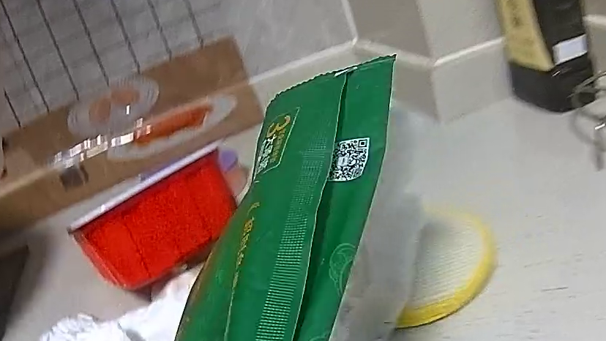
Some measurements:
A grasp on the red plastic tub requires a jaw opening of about fifty-eight millimetres.
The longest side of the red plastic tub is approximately one hundred one millimetres.
